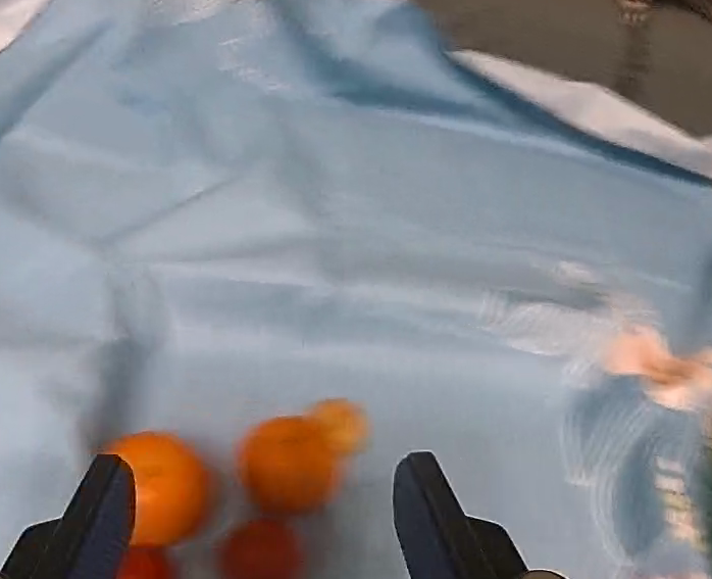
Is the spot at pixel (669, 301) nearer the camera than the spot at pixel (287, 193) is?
nope

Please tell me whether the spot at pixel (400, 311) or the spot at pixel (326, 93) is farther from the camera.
the spot at pixel (326, 93)

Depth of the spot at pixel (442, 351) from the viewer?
about 13.0 in

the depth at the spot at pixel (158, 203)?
about 14.2 in

